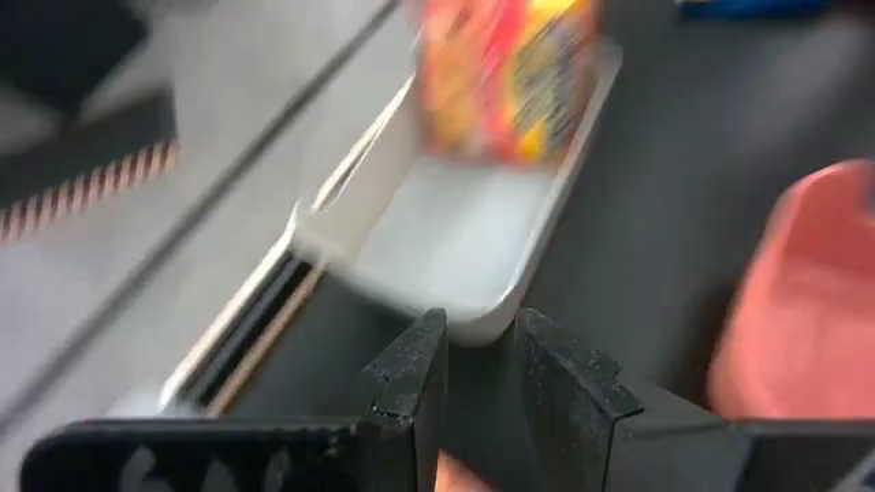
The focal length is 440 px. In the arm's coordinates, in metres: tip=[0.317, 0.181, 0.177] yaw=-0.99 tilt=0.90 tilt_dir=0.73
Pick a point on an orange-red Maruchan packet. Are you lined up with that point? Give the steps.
Orange-red Maruchan packet: pixel (502, 62)
Where the gripper would land, going straight down: (517, 434)
Error right in the image ≈ 0.014 m, after correcting for the viewing angle (in raw pixels, the point is left of the landing spot)
Error up in the image ≈ 0.206 m
Image right, in the arm's axes = (cos(yaw), sin(yaw)) = (cos(-0.99), sin(-0.99)) = (0.549, -0.836)
Image up, in the arm's axes = (-sin(yaw), cos(yaw)) = (0.836, 0.549)
Move = error right × image right + error up × image up = 0.014 × (0.549, -0.836) + 0.206 × (0.836, 0.549) = (0.180, 0.101) m
Target = tip + move = (0.317, 0.181) + (0.180, 0.101) = (0.497, 0.282) m
Length of the move = √(0.180² + 0.101²) = 0.206 m
Lined up (within 0.02 m)? 0.206 ≥ 0.02, so no
